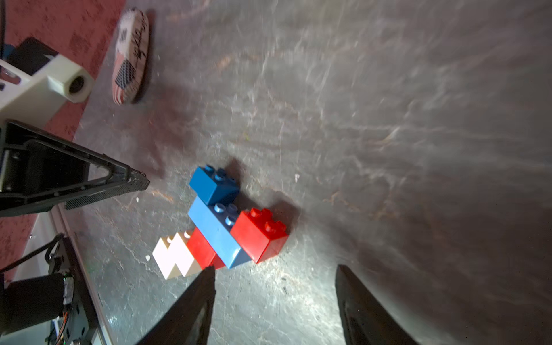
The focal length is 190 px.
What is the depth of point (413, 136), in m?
0.13
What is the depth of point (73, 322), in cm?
28.9
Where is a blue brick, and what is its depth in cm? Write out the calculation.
Location: (215, 218)
Edges: (207, 205), (249, 260)
Apparent size = √((249 − 207)² + (260 − 205)²) = 69 px
Real size ≈ 5.4 cm
Distance = focal length × real size / apparent size = 190 × 5.4 / 69 = 14.9 cm
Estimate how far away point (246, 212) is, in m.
0.15
